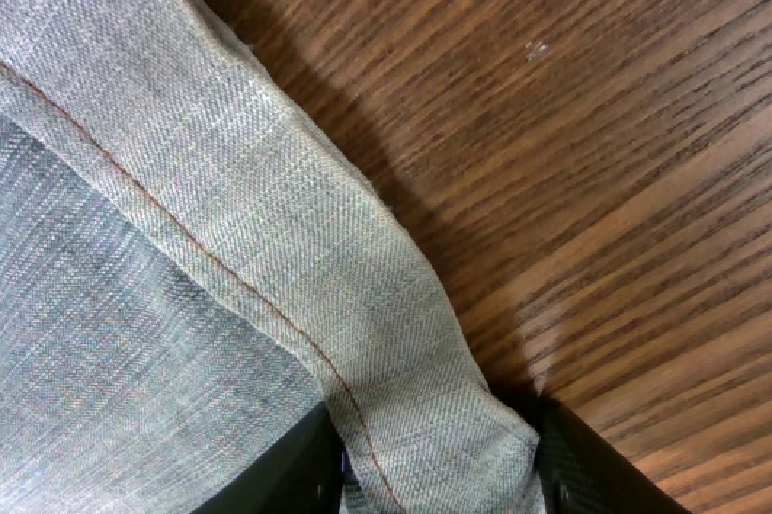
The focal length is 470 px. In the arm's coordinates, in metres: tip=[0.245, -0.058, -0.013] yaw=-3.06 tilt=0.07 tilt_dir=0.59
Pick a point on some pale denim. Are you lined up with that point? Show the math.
Pale denim: pixel (282, 279)
Spot straight below the gripper: (449, 423)
Gap right in the picture ≈ -0.027 m
Gap up in the picture ≈ 0.034 m
Picture right, in the arm's axes = (cos(yaw), sin(yaw)) = (cos(-3.06), sin(-3.06)) = (-0.997, -0.082)
Picture up, in the arm's axes = (-sin(yaw), cos(yaw)) = (0.082, -0.997)
Move = gap right · picture right + gap up · picture up = -0.027 · (-0.997, -0.082) + 0.034 · (0.082, -0.997) = (0.030, -0.032) m
Target = tip + move = (0.245, -0.058) + (0.030, -0.032) = (0.275, -0.090) m
Distance to move = √(0.030² + (-0.032)²) = 0.044 m
Lined up (within 0.02 m)? 0.044 ≥ 0.02, so no
